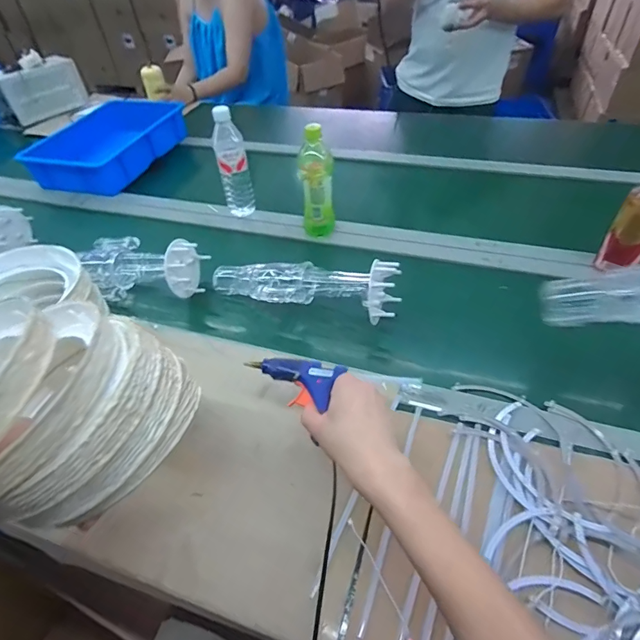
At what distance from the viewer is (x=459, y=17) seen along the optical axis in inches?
39.54

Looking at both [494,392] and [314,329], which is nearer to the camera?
[494,392]

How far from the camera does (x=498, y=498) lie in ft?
1.551

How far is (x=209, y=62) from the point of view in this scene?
169.9 centimetres

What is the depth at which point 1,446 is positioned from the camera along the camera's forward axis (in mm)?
317

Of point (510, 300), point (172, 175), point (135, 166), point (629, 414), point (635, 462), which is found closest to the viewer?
point (635, 462)

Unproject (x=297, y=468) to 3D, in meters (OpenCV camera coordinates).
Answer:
(-0.028, 0.190, 0.521)

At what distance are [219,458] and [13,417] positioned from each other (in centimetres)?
27.0

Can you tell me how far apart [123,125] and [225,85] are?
1.644 feet

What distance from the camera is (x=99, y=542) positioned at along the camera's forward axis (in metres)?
0.474

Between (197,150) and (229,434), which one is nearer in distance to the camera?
(229,434)

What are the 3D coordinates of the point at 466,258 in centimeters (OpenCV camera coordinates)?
(30.1, -12.6, 84.0)

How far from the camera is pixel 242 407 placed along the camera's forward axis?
1.878 feet

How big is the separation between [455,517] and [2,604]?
3.898 ft

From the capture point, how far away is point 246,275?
0.721m

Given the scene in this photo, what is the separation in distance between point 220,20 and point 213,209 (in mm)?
1034

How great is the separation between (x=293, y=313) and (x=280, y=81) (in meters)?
1.408

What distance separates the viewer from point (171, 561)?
0.476 meters

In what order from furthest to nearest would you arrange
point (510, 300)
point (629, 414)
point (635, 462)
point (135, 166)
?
point (135, 166)
point (510, 300)
point (629, 414)
point (635, 462)

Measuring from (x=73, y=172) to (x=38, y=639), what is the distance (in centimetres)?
121.4

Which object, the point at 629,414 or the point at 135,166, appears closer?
the point at 629,414

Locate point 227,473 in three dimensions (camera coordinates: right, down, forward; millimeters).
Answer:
(-121, 201, 535)

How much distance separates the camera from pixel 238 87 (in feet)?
5.458
